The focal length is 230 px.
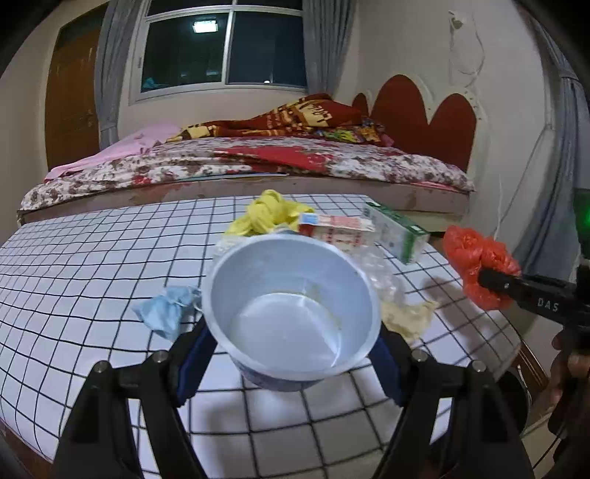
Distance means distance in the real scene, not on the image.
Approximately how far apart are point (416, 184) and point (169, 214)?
78.3cm

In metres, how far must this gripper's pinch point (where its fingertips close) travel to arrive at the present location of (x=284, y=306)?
0.004

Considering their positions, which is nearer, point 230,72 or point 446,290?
point 446,290

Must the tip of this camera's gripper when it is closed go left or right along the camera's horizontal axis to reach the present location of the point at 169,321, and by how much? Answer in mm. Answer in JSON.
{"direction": "left", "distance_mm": 109}

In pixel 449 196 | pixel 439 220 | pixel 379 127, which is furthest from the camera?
pixel 379 127

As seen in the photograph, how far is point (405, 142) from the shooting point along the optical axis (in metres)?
1.165

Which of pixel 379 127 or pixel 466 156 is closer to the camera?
pixel 466 156

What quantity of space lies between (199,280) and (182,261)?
0.175ft

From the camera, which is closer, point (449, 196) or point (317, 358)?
point (317, 358)

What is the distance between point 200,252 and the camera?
1.035 ft

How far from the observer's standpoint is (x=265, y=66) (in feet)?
4.926

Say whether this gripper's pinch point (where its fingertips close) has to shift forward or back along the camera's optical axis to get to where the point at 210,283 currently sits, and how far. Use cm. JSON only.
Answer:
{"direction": "back", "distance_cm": 3.6}

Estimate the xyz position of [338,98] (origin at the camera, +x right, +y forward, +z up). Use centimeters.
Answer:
(46.7, 171.8, 142.2)

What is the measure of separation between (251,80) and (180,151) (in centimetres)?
161.9

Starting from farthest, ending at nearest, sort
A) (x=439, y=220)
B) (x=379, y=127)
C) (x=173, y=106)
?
(x=173, y=106)
(x=379, y=127)
(x=439, y=220)

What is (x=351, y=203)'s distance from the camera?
0.515 metres

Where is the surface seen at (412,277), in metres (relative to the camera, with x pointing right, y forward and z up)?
(0.177, 0.286, -0.038)

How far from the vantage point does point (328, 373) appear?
0.236 ft

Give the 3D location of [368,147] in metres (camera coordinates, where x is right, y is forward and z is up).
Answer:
(0.448, 1.113, 0.580)

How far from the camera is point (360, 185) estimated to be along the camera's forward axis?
63.7cm

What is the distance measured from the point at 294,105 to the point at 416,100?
2.974 ft

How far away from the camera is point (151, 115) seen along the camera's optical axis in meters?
1.425

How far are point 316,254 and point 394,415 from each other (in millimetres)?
149

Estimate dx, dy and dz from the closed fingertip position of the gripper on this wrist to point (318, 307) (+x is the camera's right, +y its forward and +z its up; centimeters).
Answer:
(1.8, 0.2, 0.1)

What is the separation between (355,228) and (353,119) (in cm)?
128.4

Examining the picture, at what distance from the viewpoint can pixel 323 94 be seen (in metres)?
1.430

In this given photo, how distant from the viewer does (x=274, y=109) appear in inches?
63.60
